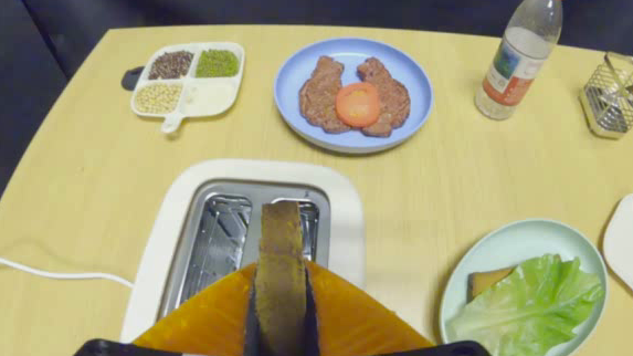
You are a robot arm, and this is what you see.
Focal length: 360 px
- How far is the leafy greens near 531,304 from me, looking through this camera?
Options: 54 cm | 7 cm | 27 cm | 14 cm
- 27 cm
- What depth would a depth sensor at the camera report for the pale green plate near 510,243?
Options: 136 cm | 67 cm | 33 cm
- 33 cm
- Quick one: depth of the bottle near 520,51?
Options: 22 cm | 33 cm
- 33 cm
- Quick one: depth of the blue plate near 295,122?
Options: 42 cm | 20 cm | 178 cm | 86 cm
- 42 cm
